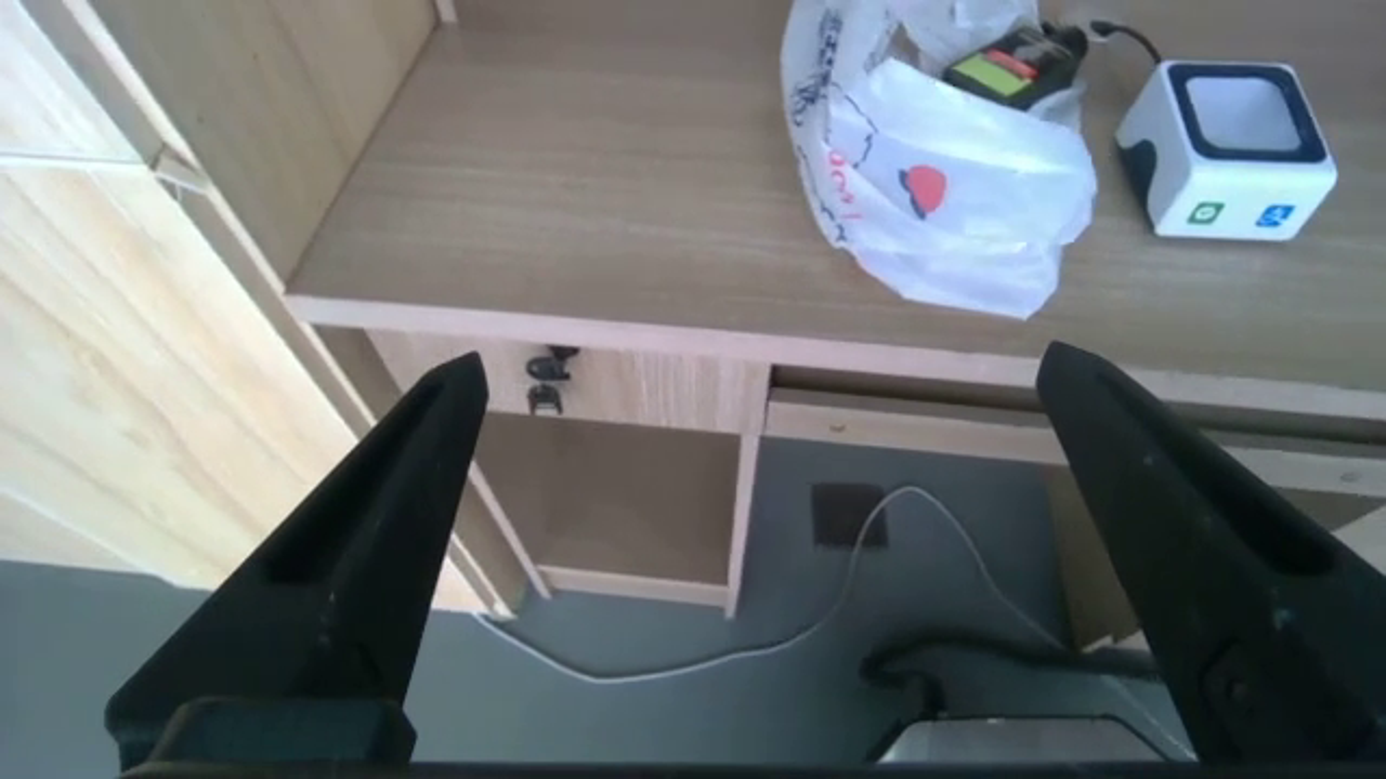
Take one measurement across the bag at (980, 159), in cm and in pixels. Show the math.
Real size ~ 15.5 cm
Opposite edges: (800, 159), (1090, 159)
Size in the image = 1090 - 800 = 290 px
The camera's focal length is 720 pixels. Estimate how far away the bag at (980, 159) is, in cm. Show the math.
Distance = focal length * real size / size in the image = 720 * 15.5 / 290 = 38.5 cm
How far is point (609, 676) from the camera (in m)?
0.987
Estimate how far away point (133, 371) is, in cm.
52.0
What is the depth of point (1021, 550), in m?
1.078
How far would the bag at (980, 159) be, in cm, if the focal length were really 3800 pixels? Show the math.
Distance = focal length * real size / size in the image = 3800 * 15.5 / 290 = 203.1 cm
